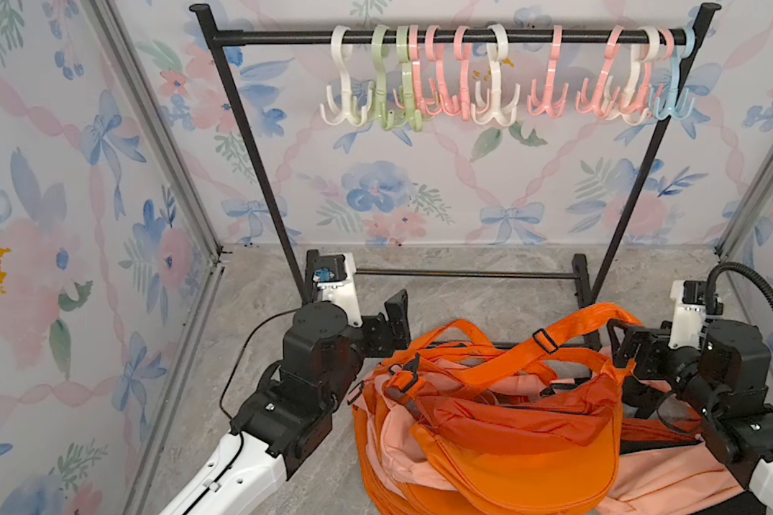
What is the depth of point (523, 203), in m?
1.184
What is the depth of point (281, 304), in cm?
113.7
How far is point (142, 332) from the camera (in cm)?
98.5
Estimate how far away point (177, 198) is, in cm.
111.1
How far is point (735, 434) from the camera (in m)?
0.577
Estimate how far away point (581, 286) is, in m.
1.138
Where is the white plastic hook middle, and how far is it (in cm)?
(497, 40), 66.6 cm
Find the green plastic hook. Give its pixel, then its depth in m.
(381, 37), 0.665 m
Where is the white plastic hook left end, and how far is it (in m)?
(352, 109), 0.735 m
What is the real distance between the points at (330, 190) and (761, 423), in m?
0.897
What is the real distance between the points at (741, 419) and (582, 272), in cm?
60.5
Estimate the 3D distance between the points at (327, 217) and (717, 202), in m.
0.866
